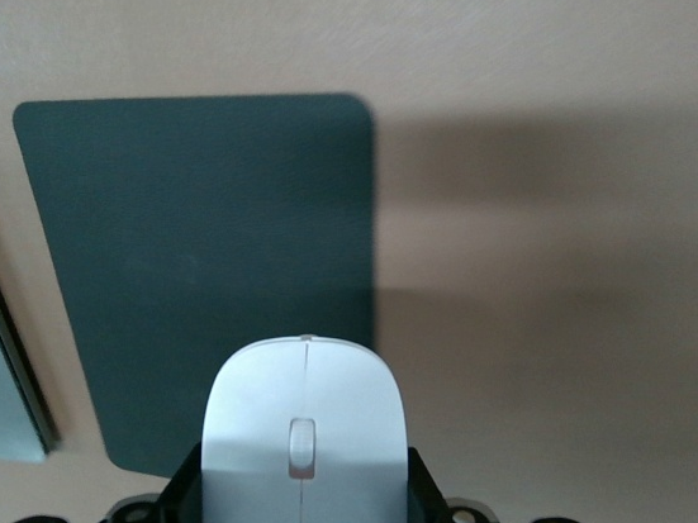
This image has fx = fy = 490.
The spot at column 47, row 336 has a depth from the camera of 260 millimetres.
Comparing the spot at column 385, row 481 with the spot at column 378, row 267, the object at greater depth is the spot at column 378, row 267.
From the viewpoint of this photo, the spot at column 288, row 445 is 132 millimetres away.
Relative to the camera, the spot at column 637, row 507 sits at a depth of 217 millimetres.
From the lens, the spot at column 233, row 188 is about 204 millimetres away.
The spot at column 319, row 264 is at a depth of 208 millimetres.
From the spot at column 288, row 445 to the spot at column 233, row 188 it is 113 millimetres.
